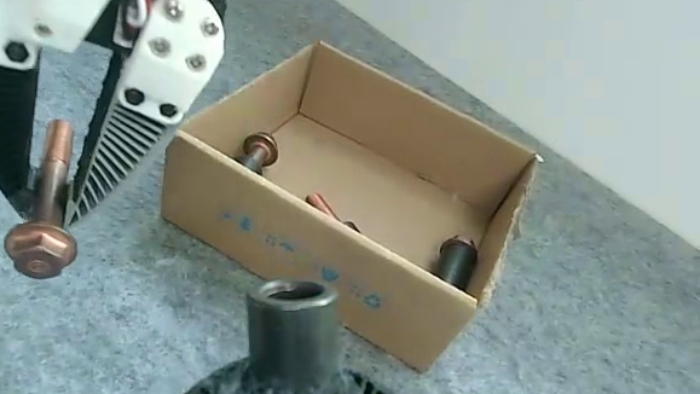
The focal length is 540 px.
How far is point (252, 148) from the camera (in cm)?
30.8
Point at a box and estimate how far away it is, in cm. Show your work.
Position in the image: (289, 242)
Opposite edges: (214, 105), (499, 276)
Apparent size = √((499 - 214)² + (276 - 105)²) = 332 px
Actual size ≈ 15.7 cm
Distance = focal length · actual size / apparent size = 540 · 15.7 / 332 = 25.5 cm
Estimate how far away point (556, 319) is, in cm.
30.9
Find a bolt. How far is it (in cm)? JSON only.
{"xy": [45, 213], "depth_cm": 18.1}
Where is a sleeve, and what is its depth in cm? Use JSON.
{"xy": [290, 343], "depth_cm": 10.3}
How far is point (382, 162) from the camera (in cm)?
36.1
